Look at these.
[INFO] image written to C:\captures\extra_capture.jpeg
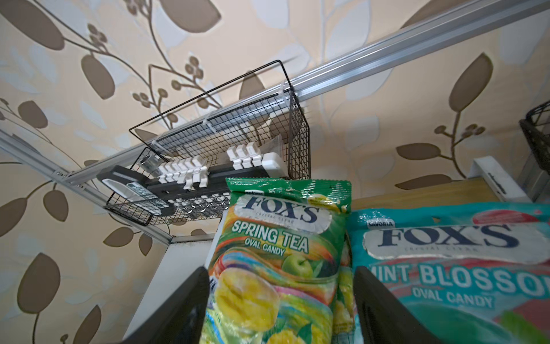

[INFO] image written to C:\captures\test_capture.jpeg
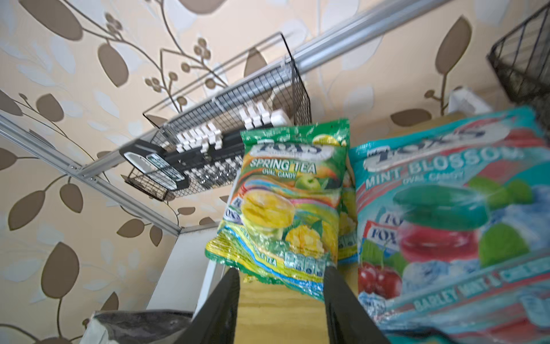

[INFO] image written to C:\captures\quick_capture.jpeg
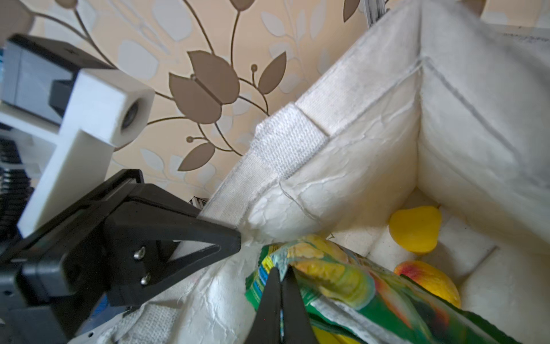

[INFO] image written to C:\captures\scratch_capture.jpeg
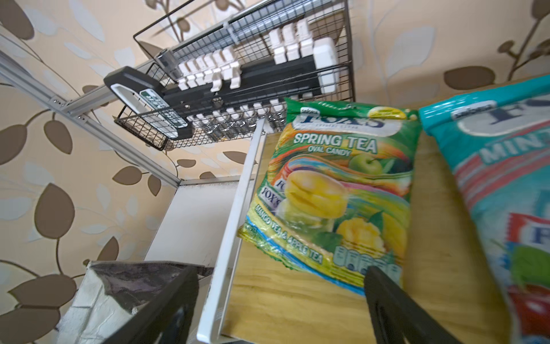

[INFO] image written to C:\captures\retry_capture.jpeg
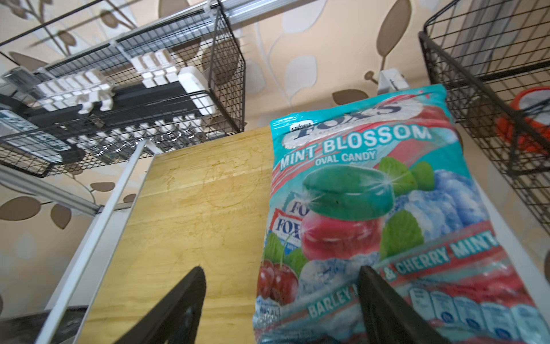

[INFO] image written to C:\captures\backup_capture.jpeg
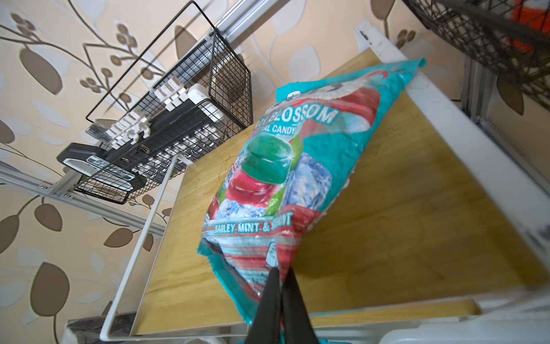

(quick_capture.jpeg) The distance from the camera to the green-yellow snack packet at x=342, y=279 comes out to 91 mm.
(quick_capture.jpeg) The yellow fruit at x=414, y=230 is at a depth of 259 mm.
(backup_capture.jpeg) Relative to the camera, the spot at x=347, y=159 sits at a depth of 89 mm.
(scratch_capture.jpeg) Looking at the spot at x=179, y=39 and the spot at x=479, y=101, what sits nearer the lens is the spot at x=479, y=101.
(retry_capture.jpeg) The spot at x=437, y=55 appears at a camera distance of 158 mm.
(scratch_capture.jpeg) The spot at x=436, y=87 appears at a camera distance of 362 mm.
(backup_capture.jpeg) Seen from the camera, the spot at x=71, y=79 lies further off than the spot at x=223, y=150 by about 135 mm.
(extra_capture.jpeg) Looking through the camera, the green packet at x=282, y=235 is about 166 mm away.
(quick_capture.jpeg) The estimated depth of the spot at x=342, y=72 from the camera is 96 mm.
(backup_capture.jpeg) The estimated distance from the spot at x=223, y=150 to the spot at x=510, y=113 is 545 mm.
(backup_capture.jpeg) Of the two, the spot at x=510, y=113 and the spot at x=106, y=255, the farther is the spot at x=106, y=255.
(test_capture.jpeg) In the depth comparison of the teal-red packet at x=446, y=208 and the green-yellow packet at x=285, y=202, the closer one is the teal-red packet.
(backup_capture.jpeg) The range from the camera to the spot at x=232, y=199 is 133 mm.
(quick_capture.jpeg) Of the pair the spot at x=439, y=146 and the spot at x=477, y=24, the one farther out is the spot at x=439, y=146.
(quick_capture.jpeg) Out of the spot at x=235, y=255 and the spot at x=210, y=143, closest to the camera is the spot at x=235, y=255.
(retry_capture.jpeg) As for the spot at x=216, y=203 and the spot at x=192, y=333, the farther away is the spot at x=216, y=203.
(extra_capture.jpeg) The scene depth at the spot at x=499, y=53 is 261 mm.
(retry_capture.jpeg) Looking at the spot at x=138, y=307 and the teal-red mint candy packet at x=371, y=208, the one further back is the spot at x=138, y=307.
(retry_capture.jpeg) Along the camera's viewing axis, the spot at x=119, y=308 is 154 mm out.
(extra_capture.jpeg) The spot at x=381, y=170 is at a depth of 437 mm.
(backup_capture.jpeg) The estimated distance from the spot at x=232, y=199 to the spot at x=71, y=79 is 518 mm.
